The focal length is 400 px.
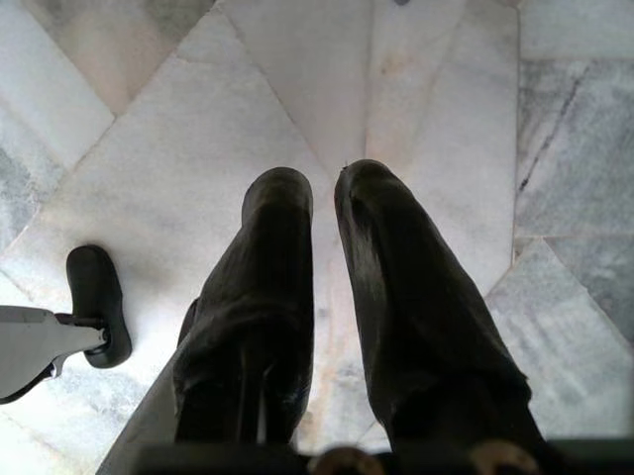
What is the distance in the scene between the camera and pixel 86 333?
0.515 meters

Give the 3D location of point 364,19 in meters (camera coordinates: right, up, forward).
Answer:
(0.070, 0.317, 0.594)

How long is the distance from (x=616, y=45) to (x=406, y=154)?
1.184 feet

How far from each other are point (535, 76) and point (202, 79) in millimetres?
504

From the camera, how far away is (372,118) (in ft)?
1.943

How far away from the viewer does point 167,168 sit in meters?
0.597

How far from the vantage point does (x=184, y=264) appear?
24.03 inches

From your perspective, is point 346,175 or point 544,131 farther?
point 544,131

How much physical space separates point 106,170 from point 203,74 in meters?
0.203

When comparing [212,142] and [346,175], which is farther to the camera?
[212,142]

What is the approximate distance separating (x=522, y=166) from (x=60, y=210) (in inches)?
27.79

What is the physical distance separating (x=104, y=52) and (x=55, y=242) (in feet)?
0.953

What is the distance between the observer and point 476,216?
24.73 inches

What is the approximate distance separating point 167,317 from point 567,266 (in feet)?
2.079

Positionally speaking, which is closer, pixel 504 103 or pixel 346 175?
pixel 346 175

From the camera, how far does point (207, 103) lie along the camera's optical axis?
0.594 m

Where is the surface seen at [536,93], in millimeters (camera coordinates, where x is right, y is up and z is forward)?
(337, 214, 613)

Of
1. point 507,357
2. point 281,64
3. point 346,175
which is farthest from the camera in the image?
point 281,64

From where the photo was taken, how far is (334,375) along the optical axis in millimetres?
644

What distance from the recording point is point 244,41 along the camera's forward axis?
58.3 cm

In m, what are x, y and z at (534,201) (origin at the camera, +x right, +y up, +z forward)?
(0.341, 0.049, 0.626)

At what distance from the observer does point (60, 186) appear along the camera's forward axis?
594mm

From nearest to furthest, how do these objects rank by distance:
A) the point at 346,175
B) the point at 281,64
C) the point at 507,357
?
the point at 507,357 < the point at 346,175 < the point at 281,64
